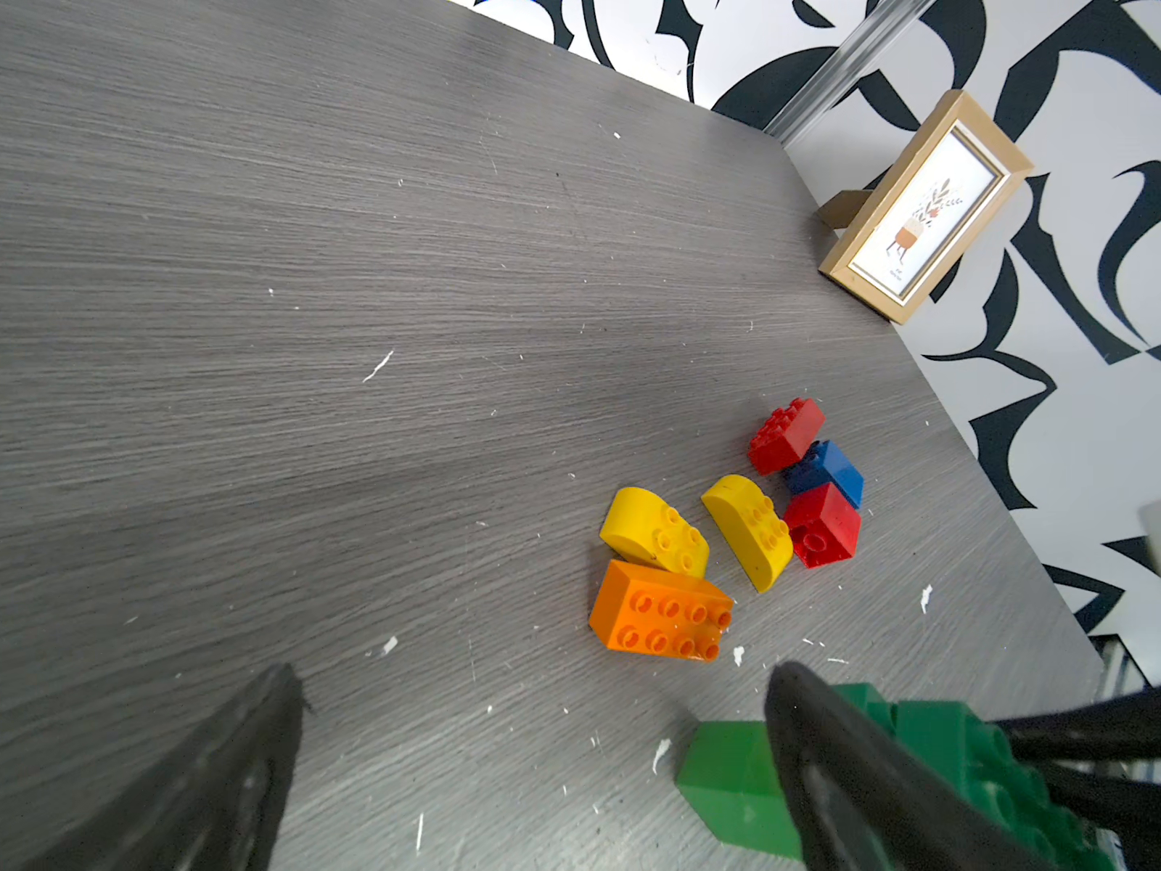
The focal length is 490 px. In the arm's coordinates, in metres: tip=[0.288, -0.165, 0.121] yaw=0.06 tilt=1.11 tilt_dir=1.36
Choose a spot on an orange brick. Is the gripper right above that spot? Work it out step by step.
Orange brick: at (660, 612)
Where the gripper would land: (383, 722)
Offset right in the image: about 0.111 m
Offset up in the image: about 0.040 m
Image right, in the arm's axes = (cos(yaw), sin(yaw)) = (cos(0.06), sin(0.06)) = (0.998, 0.060)
Image up, in the arm's axes = (-sin(yaw), cos(yaw)) = (-0.060, 0.998)
Move = offset right * image right + offset up * image up = 0.111 * (0.998, 0.060) + 0.040 * (-0.060, 0.998) = (0.108, 0.047) m
Goal = tip + move = (0.288, -0.165) + (0.108, 0.047) = (0.396, -0.118) m
Distance to move = sqrt(0.108^2 + 0.047^2) = 0.118 m
Lined up (within 0.02 m)? 0.118 >= 0.02, so no
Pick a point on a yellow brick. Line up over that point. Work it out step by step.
Yellow brick: at (742, 509)
Where the gripper would land: (383, 722)
Offset right in the image: about 0.195 m
Offset up in the image: about 0.106 m
Image right, in the arm's axes = (cos(yaw), sin(yaw)) = (cos(0.06), sin(0.06)) = (0.998, 0.060)
Image up, in the arm's axes = (-sin(yaw), cos(yaw)) = (-0.060, 0.998)
Move = offset right * image right + offset up * image up = 0.195 * (0.998, 0.060) + 0.106 * (-0.060, 0.998) = (0.188, 0.117) m
Goal = tip + move = (0.288, -0.165) + (0.188, 0.117) = (0.476, -0.048) m
Distance to move = sqrt(0.188^2 + 0.117^2) = 0.221 m
Already lined up (within 0.02 m)? 0.221 >= 0.02, so no
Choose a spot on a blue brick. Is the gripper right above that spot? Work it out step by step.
Blue brick: at (825, 467)
Where the gripper would land: (383, 722)
Offset right in the image: about 0.273 m
Offset up in the image: about 0.146 m
Image right, in the arm's axes = (cos(yaw), sin(yaw)) = (cos(0.06), sin(0.06)) = (0.998, 0.060)
Image up, in the arm's axes = (-sin(yaw), cos(yaw)) = (-0.060, 0.998)
Move = offset right * image right + offset up * image up = 0.273 * (0.998, 0.060) + 0.146 * (-0.060, 0.998) = (0.264, 0.162) m
Goal = tip + move = (0.288, -0.165) + (0.264, 0.162) = (0.552, -0.003) m
Distance to move = sqrt(0.264^2 + 0.162^2) = 0.310 m
Lined up (within 0.02 m)? 0.310 >= 0.02, so no
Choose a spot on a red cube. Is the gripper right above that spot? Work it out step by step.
Red cube: at (820, 518)
Where the gripper would land: (383, 722)
Offset right in the image: about 0.252 m
Offset up in the image: about 0.107 m
Image right, in the arm's axes = (cos(yaw), sin(yaw)) = (cos(0.06), sin(0.06)) = (0.998, 0.060)
Image up, in the arm's axes = (-sin(yaw), cos(yaw)) = (-0.060, 0.998)
Move = offset right * image right + offset up * image up = 0.252 * (0.998, 0.060) + 0.107 * (-0.060, 0.998) = (0.245, 0.122) m
Goal = tip + move = (0.288, -0.165) + (0.245, 0.122) = (0.533, -0.043) m
Distance to move = sqrt(0.245^2 + 0.122^2) = 0.274 m
Lined up (within 0.02 m)? 0.274 >= 0.02, so no
